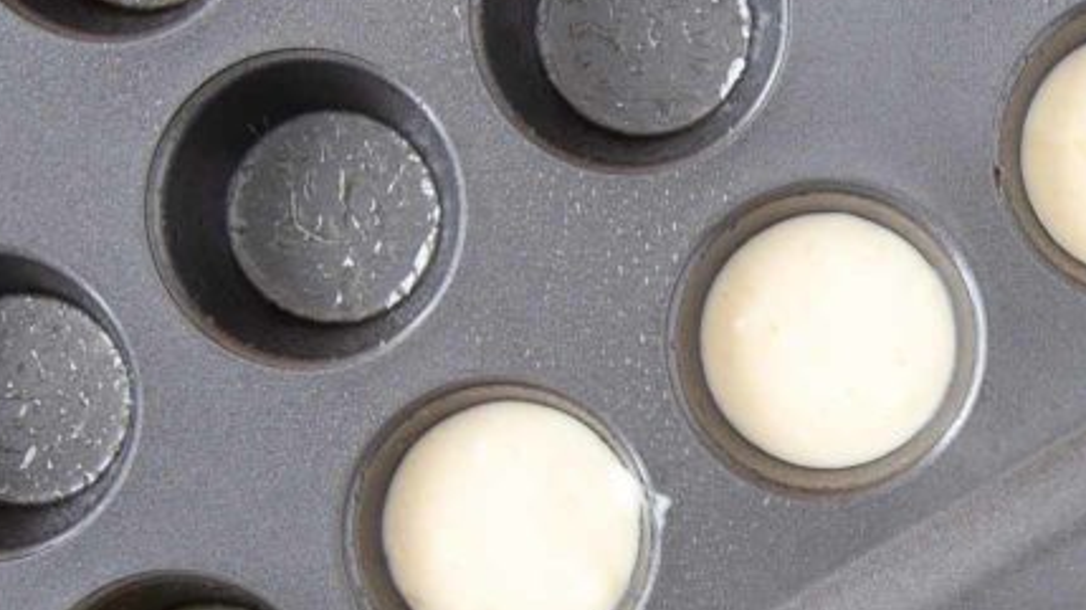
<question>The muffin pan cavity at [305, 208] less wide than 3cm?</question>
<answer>No</answer>
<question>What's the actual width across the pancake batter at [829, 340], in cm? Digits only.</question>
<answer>3.8</answer>
